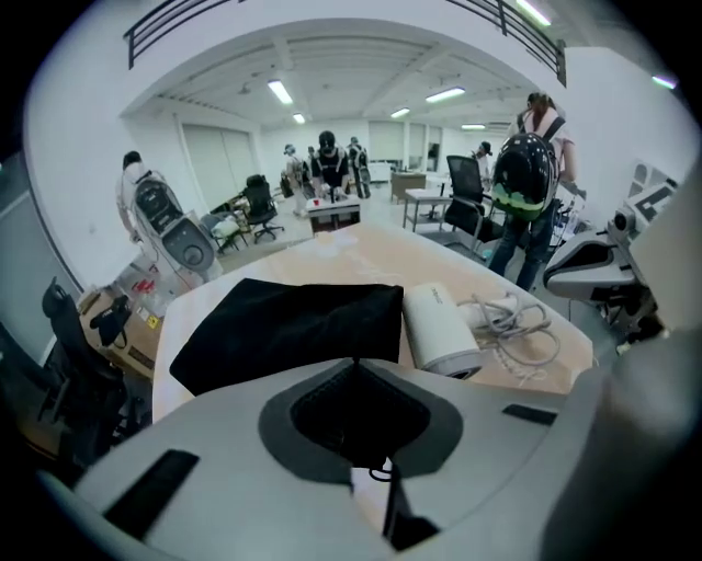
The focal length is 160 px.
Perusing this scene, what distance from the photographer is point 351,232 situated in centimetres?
49.6

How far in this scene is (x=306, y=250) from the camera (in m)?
0.429

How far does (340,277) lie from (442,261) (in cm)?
24.1

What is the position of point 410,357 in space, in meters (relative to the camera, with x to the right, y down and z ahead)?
(0.074, 0.106, 0.202)

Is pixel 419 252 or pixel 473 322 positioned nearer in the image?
pixel 473 322

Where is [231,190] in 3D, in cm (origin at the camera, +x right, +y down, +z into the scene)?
(-304.4, -218.4, 327.6)

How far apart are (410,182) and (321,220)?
3.017 meters

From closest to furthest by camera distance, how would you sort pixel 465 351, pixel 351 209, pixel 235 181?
pixel 465 351
pixel 351 209
pixel 235 181

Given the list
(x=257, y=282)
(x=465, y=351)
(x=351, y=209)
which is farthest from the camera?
(x=351, y=209)

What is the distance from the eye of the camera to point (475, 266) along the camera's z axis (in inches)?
13.54

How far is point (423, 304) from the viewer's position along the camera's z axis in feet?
0.625

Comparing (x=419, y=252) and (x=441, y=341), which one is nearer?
(x=441, y=341)

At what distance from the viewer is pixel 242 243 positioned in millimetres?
2814

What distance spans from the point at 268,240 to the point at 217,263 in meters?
1.332

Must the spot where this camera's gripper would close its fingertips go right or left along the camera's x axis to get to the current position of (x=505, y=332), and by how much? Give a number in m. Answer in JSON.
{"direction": "right", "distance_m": 0.207}

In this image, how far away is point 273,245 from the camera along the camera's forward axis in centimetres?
262.2

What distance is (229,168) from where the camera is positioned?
121.07 inches

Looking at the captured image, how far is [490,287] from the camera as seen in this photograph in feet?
0.948

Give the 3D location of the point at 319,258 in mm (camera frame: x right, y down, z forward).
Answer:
(-85, -49, 397)

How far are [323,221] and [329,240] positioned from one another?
65.31 inches

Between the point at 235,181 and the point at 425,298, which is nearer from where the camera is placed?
the point at 425,298

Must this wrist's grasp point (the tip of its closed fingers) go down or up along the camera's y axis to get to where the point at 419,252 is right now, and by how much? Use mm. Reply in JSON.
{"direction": "up", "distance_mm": 117}

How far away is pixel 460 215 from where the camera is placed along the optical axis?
1.308 metres

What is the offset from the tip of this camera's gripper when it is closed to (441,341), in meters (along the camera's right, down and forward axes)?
(0.080, 0.011, 0.041)

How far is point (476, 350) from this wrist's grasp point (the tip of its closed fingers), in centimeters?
11.8

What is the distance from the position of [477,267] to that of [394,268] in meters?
0.205

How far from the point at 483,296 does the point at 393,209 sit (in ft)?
12.938
